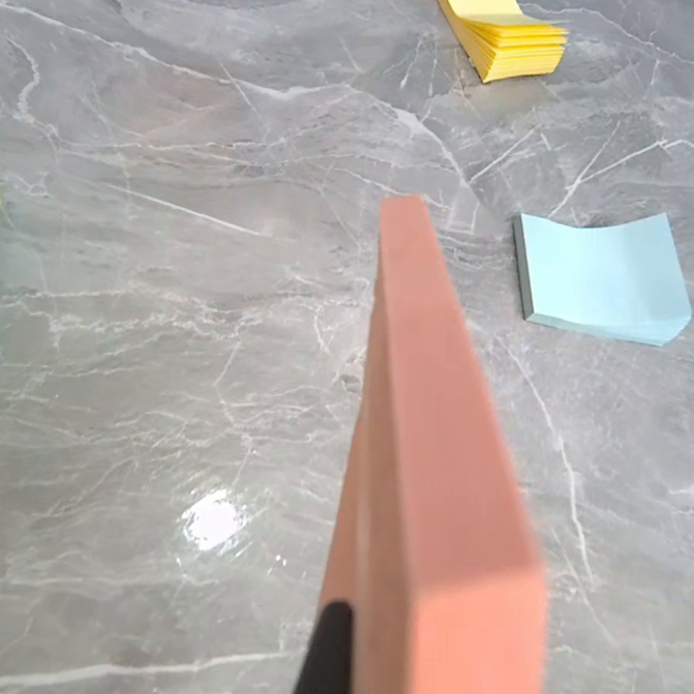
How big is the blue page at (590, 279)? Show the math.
Physical span ≈ 7.7 cm
Endpoints: (521, 279), (684, 279)
Span in pixels = 684 − 521 = 163 px
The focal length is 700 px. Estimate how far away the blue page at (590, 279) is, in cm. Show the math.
Depth = focal length × physical span ÷ span in pixels = 700 × 7.7 ÷ 163 = 33.1 cm
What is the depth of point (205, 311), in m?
0.27
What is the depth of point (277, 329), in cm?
27.6
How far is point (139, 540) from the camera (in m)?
0.22
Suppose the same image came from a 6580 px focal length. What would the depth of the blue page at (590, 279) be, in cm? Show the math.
Depth = focal length × physical span ÷ span in pixels = 6580 × 7.7 ÷ 163 = 310.8 cm
